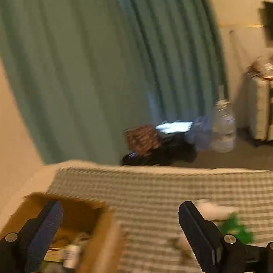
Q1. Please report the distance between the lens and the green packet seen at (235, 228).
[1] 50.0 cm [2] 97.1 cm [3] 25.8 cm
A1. 3

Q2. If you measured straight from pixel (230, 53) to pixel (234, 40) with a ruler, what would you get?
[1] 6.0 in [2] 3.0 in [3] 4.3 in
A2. 1

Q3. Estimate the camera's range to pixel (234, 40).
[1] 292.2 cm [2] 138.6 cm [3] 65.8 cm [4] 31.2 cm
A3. 2

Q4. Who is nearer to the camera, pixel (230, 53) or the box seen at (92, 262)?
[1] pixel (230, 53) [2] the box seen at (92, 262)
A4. 2

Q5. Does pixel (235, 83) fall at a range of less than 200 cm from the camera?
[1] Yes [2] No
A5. 1

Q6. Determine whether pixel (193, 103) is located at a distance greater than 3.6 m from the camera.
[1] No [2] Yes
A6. 1

